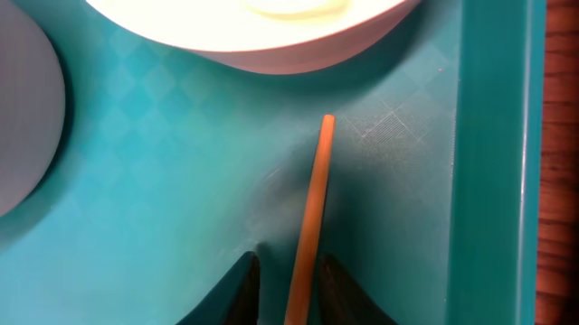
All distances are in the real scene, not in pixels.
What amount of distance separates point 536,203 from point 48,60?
0.170 m

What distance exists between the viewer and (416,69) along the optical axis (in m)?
0.098

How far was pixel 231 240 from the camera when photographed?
0.106m

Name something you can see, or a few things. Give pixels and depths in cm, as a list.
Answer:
- chopstick (311, 199): 10.1 cm

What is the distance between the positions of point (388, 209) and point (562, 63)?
7.2 centimetres

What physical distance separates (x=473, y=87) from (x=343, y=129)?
4.3cm

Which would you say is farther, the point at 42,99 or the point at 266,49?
the point at 42,99

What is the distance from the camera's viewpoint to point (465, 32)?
0.096 meters

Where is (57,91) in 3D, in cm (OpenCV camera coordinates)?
(-9.0, -2.7, 11.4)

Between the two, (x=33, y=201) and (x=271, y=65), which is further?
(x=33, y=201)

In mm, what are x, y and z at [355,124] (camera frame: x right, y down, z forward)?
(24, -13, 101)

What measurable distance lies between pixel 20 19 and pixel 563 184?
0.194 m

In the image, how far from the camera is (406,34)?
3.93 inches

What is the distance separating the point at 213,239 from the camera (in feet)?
0.351

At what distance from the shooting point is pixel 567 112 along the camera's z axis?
0.300 ft

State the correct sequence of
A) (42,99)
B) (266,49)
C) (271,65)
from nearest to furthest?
1. (266,49)
2. (271,65)
3. (42,99)

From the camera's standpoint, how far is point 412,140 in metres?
0.097

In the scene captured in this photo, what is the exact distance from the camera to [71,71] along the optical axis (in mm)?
123
